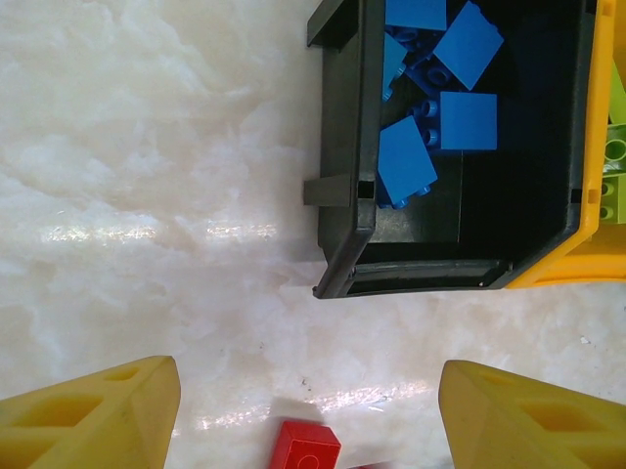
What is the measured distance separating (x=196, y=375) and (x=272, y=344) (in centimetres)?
4.6

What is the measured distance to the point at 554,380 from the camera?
0.976 feet

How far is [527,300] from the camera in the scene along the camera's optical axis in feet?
0.929

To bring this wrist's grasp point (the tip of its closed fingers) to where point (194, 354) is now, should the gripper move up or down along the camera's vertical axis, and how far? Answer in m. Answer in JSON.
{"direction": "down", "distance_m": 0.031}

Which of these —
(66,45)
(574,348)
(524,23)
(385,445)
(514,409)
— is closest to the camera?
(514,409)

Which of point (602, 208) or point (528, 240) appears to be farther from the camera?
point (602, 208)

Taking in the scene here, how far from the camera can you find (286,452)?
0.709ft

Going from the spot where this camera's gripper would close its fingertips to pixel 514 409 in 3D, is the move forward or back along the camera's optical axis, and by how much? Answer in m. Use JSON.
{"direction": "back", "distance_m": 0.027}

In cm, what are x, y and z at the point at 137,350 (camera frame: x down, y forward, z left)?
(6.1, 20.8, 9.2)

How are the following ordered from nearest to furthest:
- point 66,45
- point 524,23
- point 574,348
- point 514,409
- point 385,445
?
1. point 514,409
2. point 66,45
3. point 524,23
4. point 385,445
5. point 574,348

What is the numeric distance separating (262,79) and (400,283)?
0.137m

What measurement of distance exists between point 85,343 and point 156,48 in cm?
15.9

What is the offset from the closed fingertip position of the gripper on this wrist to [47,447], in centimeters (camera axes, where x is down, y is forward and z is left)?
(-0.3, -3.6, 4.0)

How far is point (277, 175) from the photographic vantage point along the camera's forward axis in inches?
8.73

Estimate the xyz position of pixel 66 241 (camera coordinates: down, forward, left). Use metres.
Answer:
(0.002, 0.193, 0.122)

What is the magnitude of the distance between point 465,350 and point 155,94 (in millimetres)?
256

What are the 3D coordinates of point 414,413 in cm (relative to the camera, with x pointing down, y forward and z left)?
(12.1, 26.2, -7.4)

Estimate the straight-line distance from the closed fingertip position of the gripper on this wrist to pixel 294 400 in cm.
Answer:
15.7

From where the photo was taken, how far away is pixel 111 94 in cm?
19.4

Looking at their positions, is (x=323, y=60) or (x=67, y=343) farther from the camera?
(x=323, y=60)

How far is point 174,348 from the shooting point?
0.213 meters

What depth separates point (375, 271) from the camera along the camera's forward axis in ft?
0.642

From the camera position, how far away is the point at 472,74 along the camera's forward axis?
0.214m

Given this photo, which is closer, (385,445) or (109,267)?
(109,267)

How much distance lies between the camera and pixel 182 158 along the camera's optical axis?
20.6 cm

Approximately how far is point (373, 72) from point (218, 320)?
5.98 inches

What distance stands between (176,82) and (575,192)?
0.209 meters
